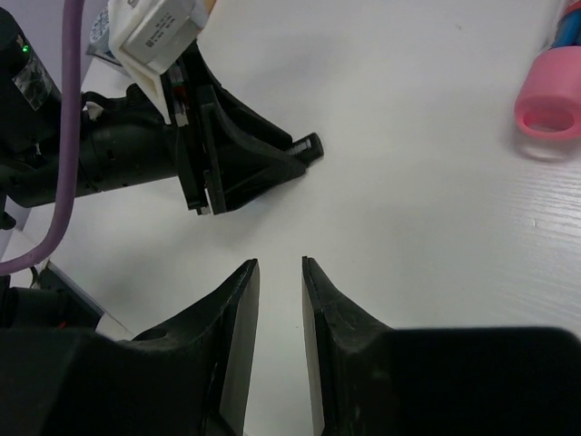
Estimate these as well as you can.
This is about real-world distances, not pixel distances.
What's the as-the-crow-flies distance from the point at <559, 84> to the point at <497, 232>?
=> approx. 0.087 m
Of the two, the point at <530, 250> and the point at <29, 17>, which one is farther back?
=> the point at <29, 17>
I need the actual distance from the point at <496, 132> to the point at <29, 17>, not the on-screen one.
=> approx. 0.759 m
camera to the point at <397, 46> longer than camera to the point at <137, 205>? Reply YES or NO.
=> NO
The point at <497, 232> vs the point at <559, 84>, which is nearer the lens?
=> the point at <559, 84>
